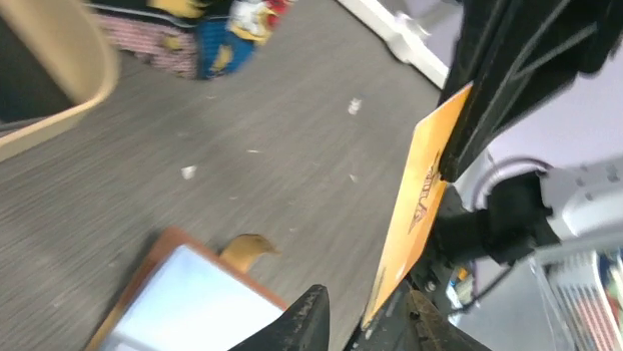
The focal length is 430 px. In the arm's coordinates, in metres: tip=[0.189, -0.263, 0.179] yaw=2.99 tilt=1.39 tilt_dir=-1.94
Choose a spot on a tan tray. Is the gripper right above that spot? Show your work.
Tan tray: at (56, 28)
Going straight down, the gripper lands at: (156, 344)
Offset right in the picture ≈ -0.091 m
Offset up in the picture ≈ 0.151 m
Picture right, in the arm's axes = (cos(yaw), sin(yaw)) = (cos(2.99), sin(2.99)) = (-0.989, 0.151)
Picture up, in the arm's axes = (-sin(yaw), cos(yaw)) = (-0.151, -0.989)
Move = offset right · picture right + offset up · picture up = -0.091 · (-0.989, 0.151) + 0.151 · (-0.151, -0.989) = (0.067, -0.163) m
New position = tip + move = (0.189, -0.263) + (0.067, -0.163) = (0.256, -0.426) m
Length of the move = √(0.067² + (-0.163)²) = 0.176 m
Lined up (within 0.02 m)? 0.176 ≥ 0.02, so no
